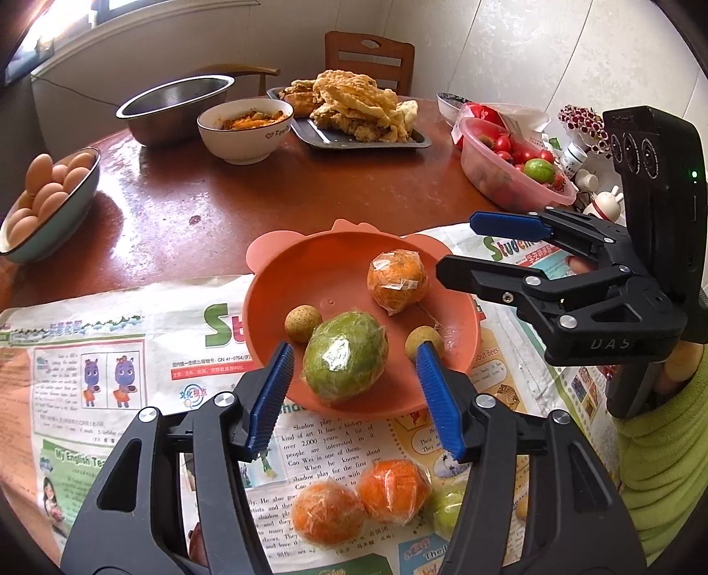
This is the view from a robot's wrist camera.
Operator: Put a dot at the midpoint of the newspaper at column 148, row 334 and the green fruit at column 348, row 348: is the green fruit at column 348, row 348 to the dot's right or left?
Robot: right
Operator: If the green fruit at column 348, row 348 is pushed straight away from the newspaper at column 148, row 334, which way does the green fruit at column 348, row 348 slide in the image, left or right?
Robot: right
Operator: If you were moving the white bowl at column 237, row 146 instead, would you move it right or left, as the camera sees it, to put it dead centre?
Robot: right
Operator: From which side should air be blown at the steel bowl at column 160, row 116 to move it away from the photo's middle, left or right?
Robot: right
